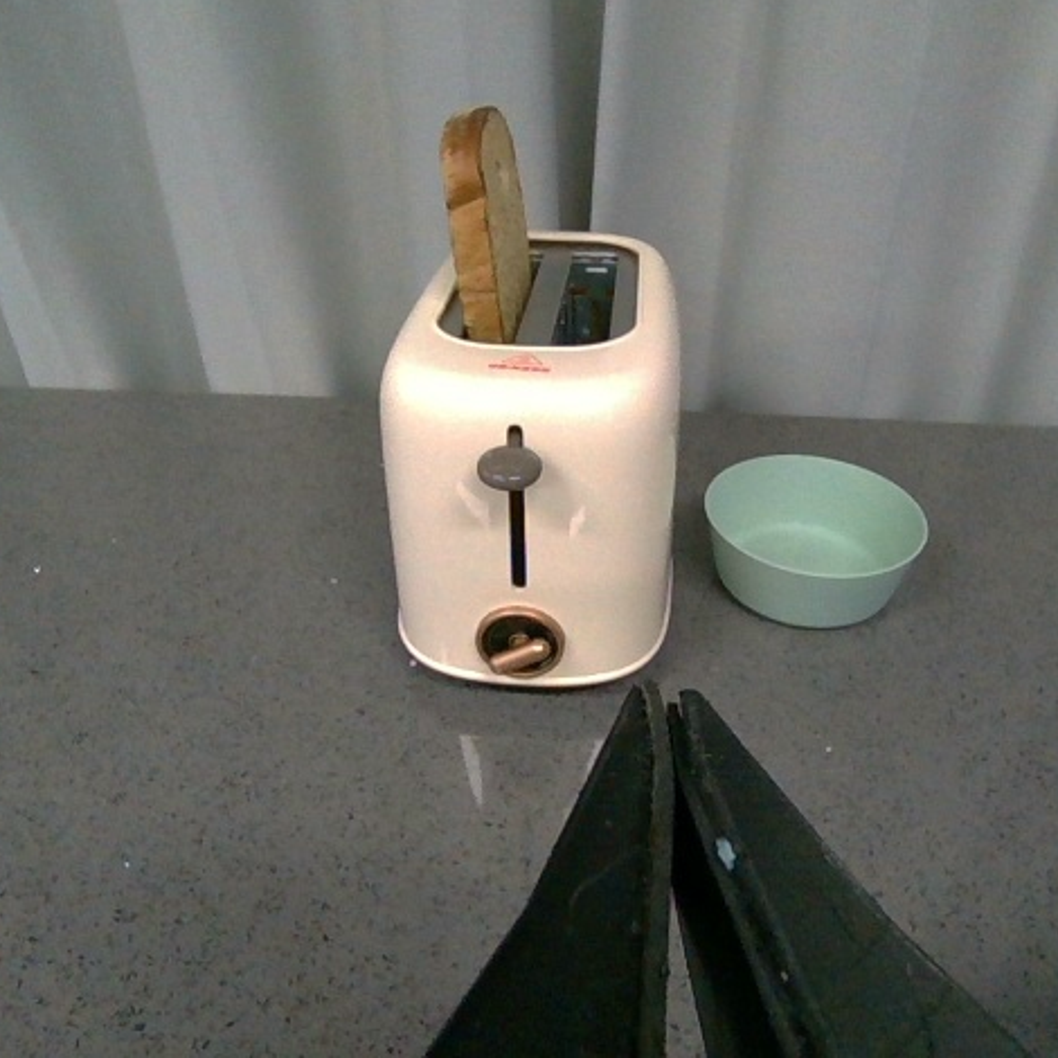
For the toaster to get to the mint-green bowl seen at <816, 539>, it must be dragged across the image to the right.
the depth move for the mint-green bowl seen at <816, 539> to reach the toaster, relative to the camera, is closer
